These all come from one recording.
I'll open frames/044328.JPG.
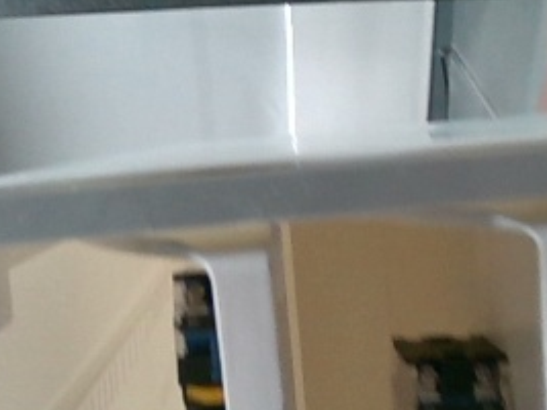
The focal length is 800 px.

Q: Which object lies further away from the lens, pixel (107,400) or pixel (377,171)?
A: Pixel (107,400).
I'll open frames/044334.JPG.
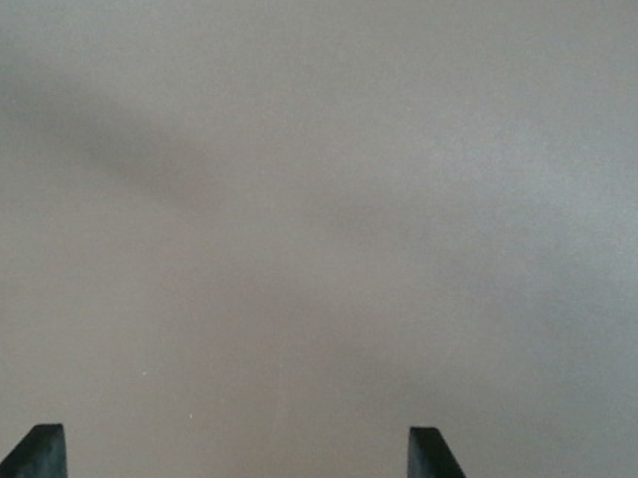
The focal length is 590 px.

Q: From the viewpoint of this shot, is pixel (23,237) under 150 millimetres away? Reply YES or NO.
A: NO.
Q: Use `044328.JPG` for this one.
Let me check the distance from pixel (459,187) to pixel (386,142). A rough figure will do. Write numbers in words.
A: Seventeen millimetres.
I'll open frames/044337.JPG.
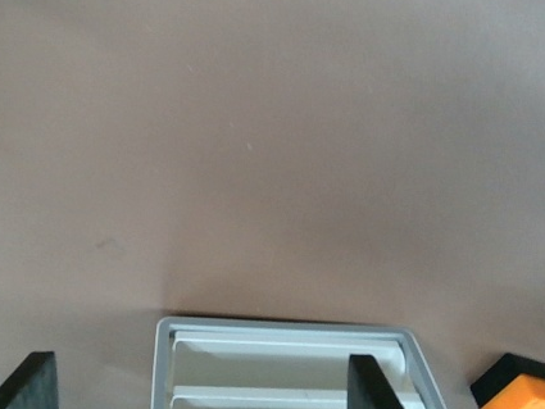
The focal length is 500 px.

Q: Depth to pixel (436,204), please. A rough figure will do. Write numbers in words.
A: Four hundred eighty-four millimetres.
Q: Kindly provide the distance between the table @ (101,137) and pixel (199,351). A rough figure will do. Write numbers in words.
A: Two hundred fifty-nine millimetres.
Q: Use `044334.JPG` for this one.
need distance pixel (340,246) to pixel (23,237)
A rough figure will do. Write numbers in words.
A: One hundred ninety-two millimetres.
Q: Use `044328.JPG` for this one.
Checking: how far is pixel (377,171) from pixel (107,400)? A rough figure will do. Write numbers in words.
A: One hundred sixty-six millimetres.
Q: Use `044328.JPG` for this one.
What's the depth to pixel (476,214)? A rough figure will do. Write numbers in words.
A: One hundred sixty-three millimetres.
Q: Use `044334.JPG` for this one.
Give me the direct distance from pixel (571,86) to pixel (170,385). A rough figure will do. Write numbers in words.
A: Three hundred one millimetres.
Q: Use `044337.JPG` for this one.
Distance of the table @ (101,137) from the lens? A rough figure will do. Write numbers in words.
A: Four hundred thirteen millimetres.
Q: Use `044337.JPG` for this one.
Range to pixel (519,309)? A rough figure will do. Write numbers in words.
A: Five hundred eighty-one millimetres.
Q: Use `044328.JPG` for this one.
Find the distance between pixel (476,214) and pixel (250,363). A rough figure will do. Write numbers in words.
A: Fifty-five millimetres.
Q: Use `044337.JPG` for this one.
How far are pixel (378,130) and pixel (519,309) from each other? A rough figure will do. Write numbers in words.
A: Three hundred millimetres.
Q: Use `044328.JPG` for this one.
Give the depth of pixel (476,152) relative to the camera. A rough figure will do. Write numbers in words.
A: One hundred fifty-three millimetres.
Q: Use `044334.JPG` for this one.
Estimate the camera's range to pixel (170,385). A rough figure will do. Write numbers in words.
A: Three hundred seventy-four millimetres.
